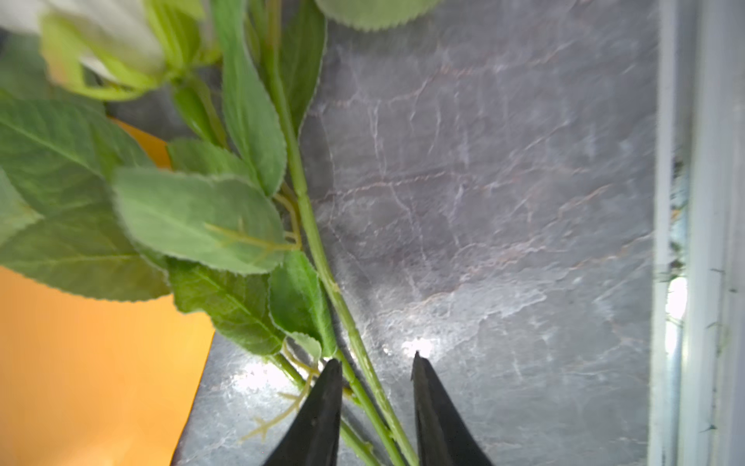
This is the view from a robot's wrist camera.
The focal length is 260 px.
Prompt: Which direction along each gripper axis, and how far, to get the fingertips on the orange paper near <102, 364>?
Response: 0.138 m to the left, then 0.032 m down, then 0.029 m forward

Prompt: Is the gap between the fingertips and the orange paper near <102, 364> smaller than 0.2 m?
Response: yes

